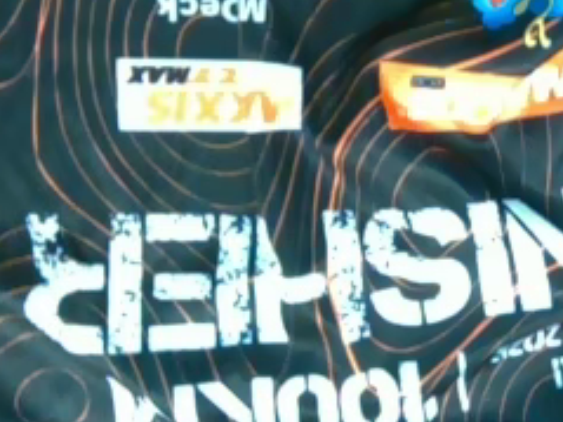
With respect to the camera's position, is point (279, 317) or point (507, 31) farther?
point (279, 317)

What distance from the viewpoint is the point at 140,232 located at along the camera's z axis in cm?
29.8

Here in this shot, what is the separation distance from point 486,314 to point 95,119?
16.3cm

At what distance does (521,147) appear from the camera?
0.925ft

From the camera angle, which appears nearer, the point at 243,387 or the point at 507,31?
the point at 507,31

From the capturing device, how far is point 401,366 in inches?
11.74

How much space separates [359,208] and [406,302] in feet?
0.136

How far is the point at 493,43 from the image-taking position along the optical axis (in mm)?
275

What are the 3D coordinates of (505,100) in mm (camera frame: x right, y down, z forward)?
(84, -42, 279)

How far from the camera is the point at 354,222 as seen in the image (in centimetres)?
29.2

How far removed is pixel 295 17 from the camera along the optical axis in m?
0.284

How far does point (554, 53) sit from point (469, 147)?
0.155 ft

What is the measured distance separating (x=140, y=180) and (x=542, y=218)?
15.2 centimetres

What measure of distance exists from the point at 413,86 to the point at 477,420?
0.135 metres

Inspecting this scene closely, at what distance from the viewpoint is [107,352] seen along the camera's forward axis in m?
0.305

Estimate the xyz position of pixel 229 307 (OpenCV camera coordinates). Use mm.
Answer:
(-18, 37, 300)

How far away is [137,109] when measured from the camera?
0.293 m

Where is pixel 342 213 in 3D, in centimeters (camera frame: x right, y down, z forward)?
(2.4, 0.1, 29.2)

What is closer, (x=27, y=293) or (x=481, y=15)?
(x=481, y=15)

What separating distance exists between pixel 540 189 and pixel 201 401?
154mm

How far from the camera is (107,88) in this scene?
29.3 centimetres
